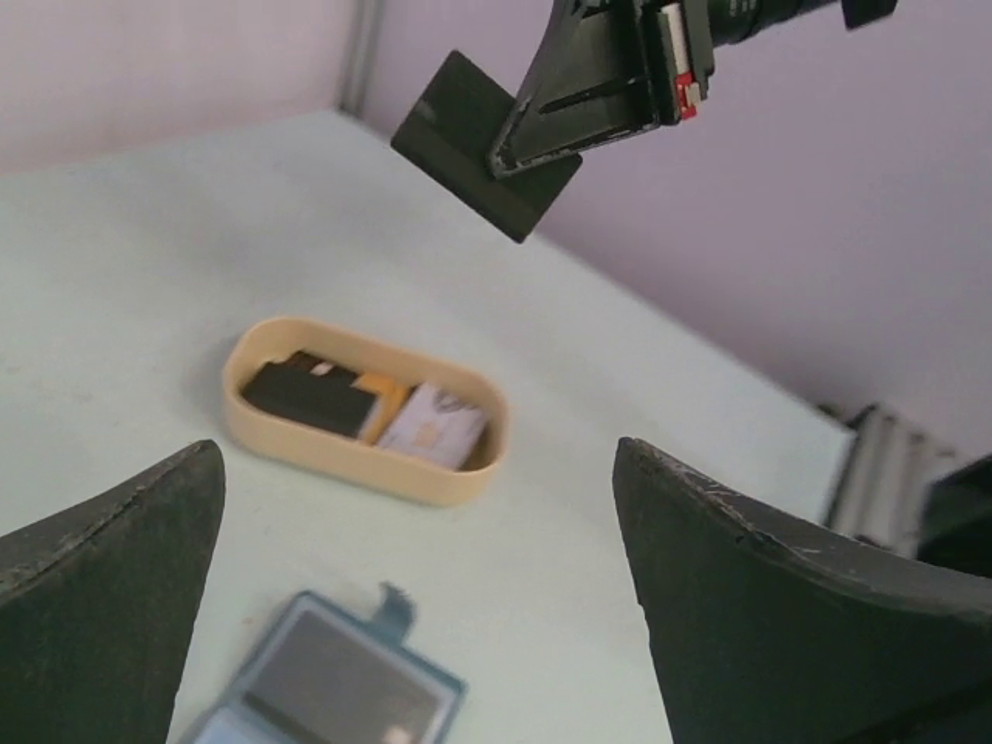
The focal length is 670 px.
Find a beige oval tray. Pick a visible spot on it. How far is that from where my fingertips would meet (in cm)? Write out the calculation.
Where the fingertips would meet: pixel (418, 454), depth: about 14.9 cm
Beige oval tray: pixel (386, 471), depth: about 41.8 cm
Forward = object depth - fingertip depth = 41.8 - 14.9 = 26.9 cm
Right of the fingertips: about -2.2 cm
Down from the fingertips: about 4.3 cm
Straight-line distance = sqrt(forward^2 + right^2 + down^2) = sqrt(26.9^2 + (-2.2)^2 + 4.3^2) = 27.3 cm
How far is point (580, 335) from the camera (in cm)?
62.9
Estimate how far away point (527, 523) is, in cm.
45.3
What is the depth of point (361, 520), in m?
0.421
